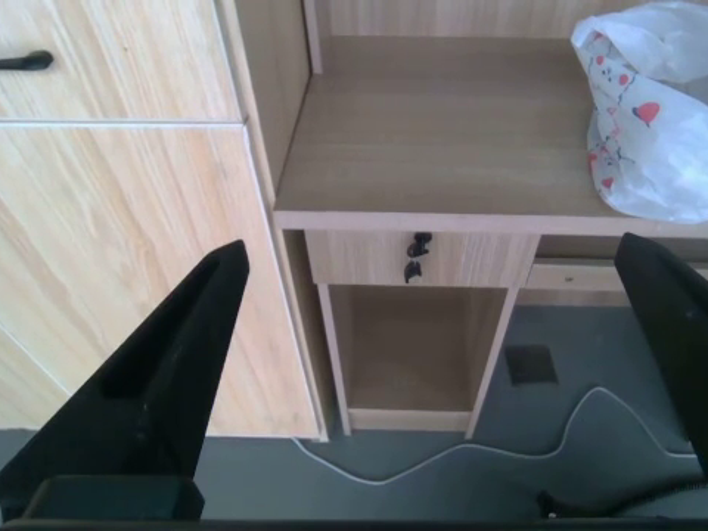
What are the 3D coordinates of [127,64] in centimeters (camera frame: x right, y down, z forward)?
(-18.2, -16.3, 41.1)

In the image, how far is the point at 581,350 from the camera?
1058mm

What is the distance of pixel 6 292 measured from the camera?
0.635 m

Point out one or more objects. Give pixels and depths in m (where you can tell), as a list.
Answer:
- cable [506, 453]
- open white shopping bag [680, 102]: 0.439 m

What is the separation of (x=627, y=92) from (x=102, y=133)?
50.1cm

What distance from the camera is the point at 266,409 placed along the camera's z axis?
2.731 feet

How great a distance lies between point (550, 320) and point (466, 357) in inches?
11.95

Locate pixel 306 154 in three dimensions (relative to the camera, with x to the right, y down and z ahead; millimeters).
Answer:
(-55, -129, 578)

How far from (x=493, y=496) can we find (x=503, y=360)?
0.285 m

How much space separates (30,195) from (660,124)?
622mm

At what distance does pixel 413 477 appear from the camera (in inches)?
35.97

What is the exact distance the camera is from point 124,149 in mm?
471

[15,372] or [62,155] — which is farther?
[15,372]

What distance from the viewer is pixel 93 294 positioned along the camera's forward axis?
628 millimetres

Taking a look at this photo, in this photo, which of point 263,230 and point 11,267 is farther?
point 11,267

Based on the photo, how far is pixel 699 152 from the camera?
43.3cm

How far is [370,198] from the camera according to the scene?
1.719ft

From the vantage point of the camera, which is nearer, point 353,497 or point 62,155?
point 62,155
